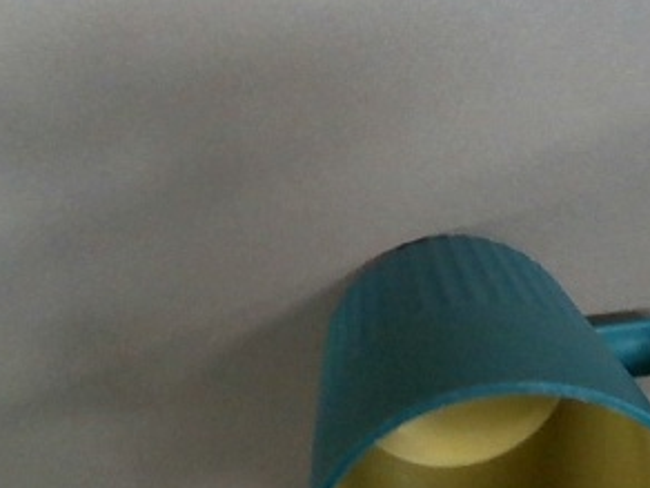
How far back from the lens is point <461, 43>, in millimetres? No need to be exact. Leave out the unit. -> 226
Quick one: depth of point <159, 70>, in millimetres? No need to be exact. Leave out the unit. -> 231
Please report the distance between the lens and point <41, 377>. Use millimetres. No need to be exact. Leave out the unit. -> 261
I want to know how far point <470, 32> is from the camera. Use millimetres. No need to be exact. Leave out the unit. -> 225
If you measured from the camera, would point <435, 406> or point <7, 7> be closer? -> point <435, 406>
